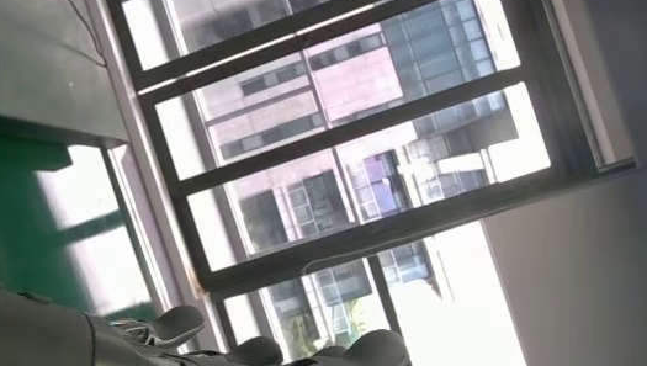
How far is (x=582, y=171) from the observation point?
2.609 meters

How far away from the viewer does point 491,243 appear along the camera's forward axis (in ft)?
8.728

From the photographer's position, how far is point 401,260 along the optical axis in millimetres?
2797

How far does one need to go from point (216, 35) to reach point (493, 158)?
5.016ft

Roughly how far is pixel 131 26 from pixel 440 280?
2123mm

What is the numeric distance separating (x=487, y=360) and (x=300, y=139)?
149.8cm

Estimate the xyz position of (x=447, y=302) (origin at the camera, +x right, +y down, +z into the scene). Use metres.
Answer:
(0.632, 0.621, 2.794)

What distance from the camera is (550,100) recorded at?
2.616 metres

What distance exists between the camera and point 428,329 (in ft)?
9.246

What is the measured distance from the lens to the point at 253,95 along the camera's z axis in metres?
2.781

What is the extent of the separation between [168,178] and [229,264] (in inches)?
22.81

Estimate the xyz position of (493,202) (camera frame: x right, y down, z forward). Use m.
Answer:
(0.806, 0.100, 2.657)

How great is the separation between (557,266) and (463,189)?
1.852 feet

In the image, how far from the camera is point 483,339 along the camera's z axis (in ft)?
9.170

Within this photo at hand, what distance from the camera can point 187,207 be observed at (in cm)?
283.1

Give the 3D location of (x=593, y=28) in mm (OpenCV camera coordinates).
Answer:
(1198, -686, 2570)

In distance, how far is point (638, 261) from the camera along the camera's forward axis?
2587 mm

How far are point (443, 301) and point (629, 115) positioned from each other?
3.953 feet
